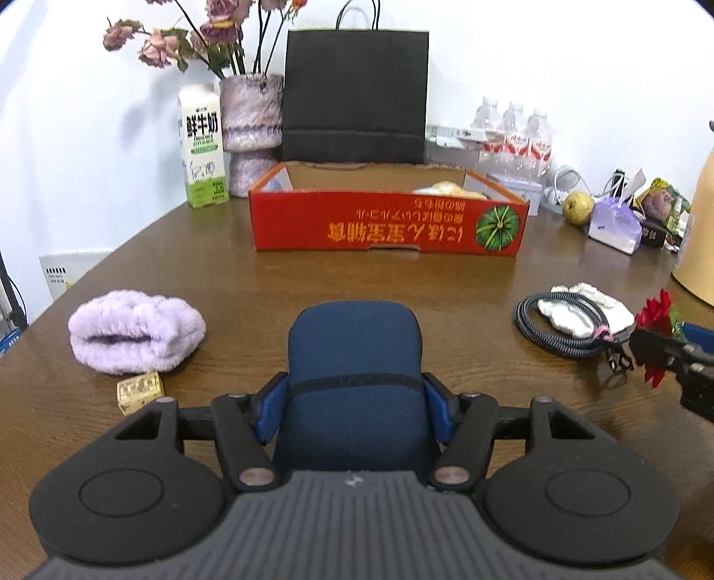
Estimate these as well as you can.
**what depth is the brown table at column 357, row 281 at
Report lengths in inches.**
About 12.5 in

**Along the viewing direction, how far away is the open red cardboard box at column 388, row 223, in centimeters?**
About 35.8 cm

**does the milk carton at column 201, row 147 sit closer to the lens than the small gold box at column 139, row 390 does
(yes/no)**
No

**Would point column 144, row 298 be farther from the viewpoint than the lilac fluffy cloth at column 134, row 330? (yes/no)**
Yes

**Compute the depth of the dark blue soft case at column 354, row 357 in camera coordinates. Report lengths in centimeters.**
About 13.7 cm

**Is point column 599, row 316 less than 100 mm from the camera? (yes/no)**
No

